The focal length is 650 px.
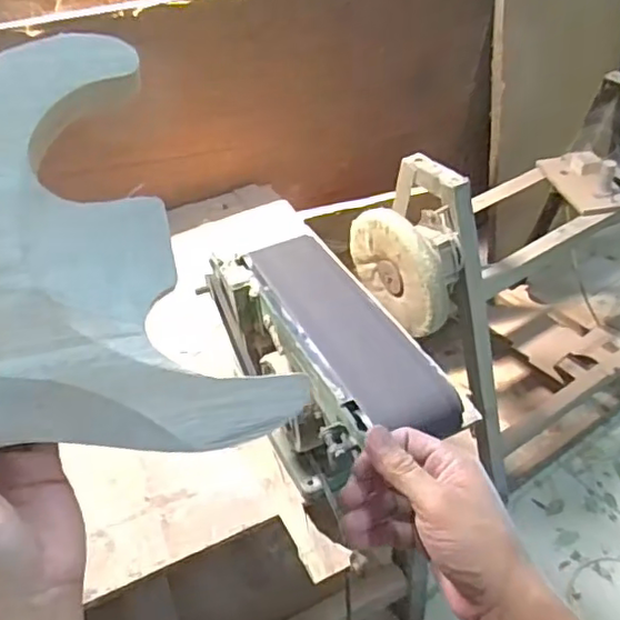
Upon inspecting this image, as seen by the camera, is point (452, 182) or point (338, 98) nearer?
point (452, 182)

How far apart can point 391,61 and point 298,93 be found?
0.24m

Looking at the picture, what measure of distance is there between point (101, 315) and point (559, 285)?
1841 mm

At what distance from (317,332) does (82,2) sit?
2.986 ft

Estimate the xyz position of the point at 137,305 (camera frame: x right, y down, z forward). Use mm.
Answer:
(-105, -3, 396)

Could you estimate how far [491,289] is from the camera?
1.89 metres

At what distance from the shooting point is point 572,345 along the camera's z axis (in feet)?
5.88

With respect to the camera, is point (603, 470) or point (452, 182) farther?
point (603, 470)

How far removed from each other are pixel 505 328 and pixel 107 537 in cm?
137.8

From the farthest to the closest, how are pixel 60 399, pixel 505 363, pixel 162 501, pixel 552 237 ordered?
pixel 505 363 > pixel 552 237 > pixel 162 501 > pixel 60 399

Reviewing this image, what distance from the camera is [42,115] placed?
38.9cm

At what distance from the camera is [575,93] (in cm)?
206.6

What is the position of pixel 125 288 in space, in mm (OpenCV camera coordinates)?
(-112, -13, 395)

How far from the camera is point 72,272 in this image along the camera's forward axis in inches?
15.25

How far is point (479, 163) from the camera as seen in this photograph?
6.536 feet

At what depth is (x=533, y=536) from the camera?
5.329 ft

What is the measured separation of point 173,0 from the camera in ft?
4.07

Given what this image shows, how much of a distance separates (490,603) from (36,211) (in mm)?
353

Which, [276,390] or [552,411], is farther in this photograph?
[552,411]

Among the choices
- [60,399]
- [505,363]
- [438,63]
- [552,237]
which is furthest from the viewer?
[505,363]

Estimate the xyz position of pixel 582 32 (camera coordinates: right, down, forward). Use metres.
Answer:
(0.834, -0.847, 1.957)

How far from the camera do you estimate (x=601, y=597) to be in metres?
1.50

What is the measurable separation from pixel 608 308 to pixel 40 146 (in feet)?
6.76
